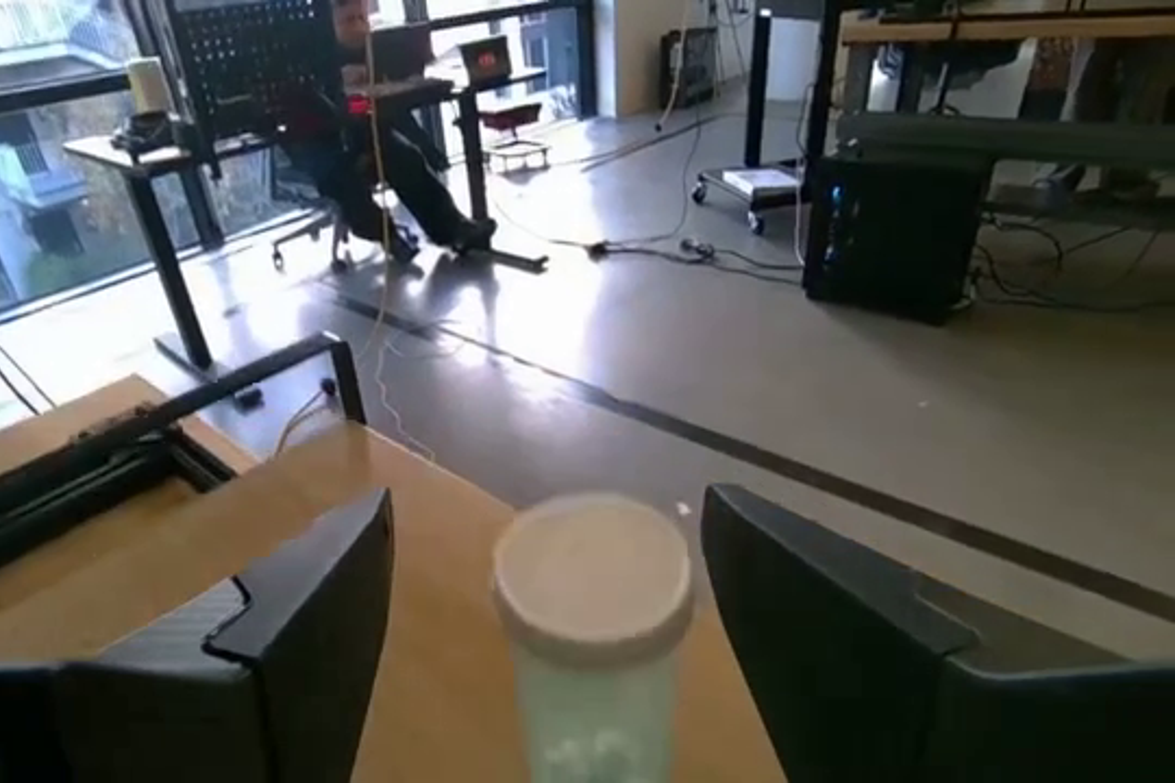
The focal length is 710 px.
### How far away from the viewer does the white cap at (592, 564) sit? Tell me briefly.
Around 0.093m.

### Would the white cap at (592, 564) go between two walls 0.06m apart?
Yes.

